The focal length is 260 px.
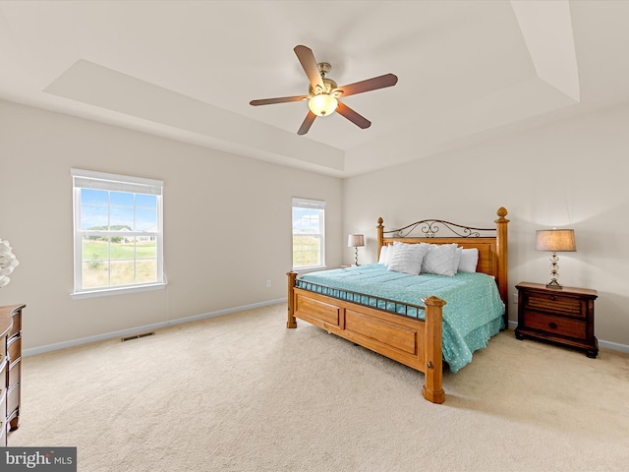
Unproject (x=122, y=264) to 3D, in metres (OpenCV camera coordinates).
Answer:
(-2.47, 0.36, 3.39)

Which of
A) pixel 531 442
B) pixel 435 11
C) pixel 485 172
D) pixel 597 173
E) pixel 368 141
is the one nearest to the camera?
pixel 531 442

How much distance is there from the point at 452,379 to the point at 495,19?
9.57 feet

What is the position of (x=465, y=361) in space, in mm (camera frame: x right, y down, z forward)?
(1249, 1037, 2182)

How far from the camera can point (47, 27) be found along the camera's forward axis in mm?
2006

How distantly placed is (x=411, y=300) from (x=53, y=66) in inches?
149

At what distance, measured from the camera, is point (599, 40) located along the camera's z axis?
197 centimetres

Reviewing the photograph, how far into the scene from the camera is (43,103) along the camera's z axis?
2.74 m

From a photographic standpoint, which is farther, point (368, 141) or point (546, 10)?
point (368, 141)

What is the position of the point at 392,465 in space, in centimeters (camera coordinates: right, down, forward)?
(43, 126, 144)

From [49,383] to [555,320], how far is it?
4920 millimetres

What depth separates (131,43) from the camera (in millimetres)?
2293

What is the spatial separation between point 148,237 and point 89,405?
2.12m

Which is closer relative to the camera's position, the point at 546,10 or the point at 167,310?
the point at 546,10

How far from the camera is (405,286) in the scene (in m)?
2.69

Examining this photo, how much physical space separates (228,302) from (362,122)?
3.26 m

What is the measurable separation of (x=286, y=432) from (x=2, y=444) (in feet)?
4.86

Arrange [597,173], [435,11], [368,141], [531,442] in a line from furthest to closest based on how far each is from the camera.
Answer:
[368,141]
[597,173]
[435,11]
[531,442]

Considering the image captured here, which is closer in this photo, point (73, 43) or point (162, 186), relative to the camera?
point (73, 43)

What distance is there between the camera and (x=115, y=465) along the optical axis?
56.7 inches

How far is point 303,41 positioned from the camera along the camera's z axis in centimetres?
226

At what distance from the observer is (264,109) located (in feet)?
11.5

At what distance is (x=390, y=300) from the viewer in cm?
243
